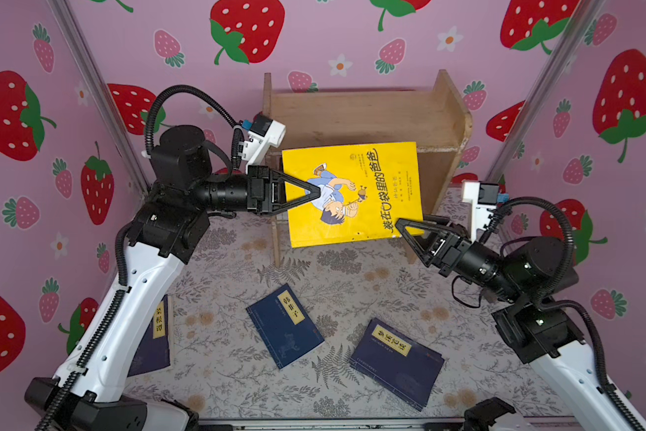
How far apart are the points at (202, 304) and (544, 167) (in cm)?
103.2
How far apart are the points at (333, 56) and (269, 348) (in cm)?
76.4
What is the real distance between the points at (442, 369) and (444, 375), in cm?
1.5
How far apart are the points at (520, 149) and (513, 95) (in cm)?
17.8
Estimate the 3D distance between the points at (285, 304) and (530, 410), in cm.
60.1
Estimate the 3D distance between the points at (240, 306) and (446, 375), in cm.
53.1
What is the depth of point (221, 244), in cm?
109.4
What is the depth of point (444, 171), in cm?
77.2
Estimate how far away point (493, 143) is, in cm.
115.4
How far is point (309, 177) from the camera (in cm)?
53.3
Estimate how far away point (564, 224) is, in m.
0.41
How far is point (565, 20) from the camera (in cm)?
87.5
